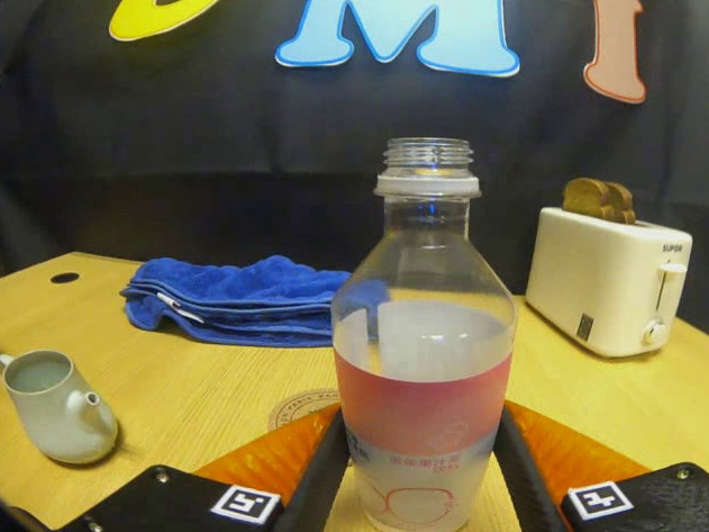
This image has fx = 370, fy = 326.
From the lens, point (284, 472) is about 0.093 meters away.
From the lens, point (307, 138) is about 0.494 meters away.
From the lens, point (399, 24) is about 0.426 meters away.
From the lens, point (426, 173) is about 0.092 meters away.
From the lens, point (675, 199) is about 0.428 meters away.
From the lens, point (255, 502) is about 0.070 meters away.
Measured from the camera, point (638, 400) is 0.222 meters away.
